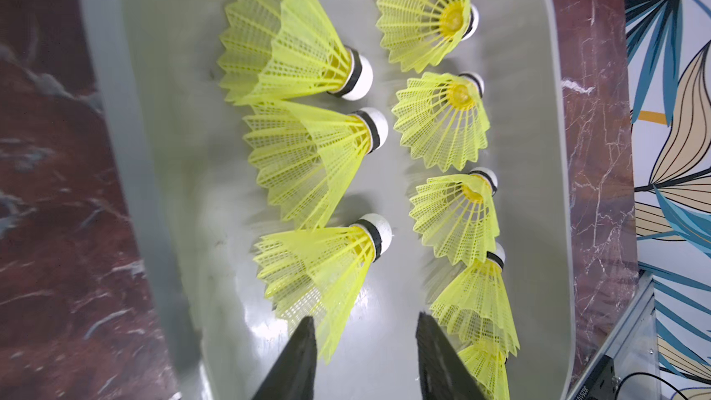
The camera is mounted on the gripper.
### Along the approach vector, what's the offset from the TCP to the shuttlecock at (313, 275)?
28 mm

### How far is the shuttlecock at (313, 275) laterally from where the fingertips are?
24 mm left

